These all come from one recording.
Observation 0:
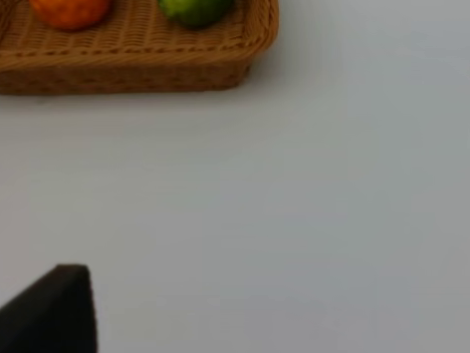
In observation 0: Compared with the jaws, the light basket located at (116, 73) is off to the left.
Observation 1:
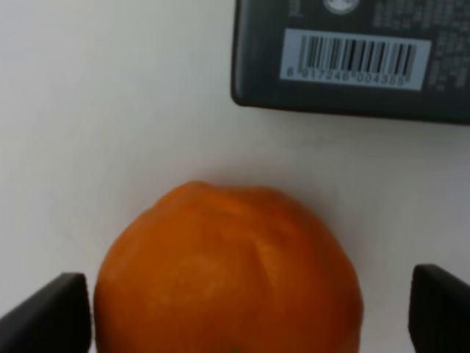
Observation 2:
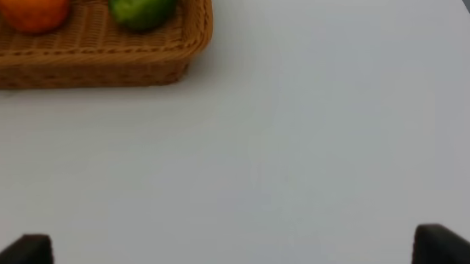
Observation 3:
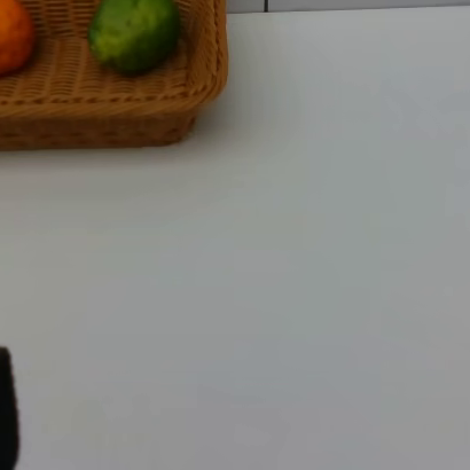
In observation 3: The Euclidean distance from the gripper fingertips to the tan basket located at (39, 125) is 0.429 m.
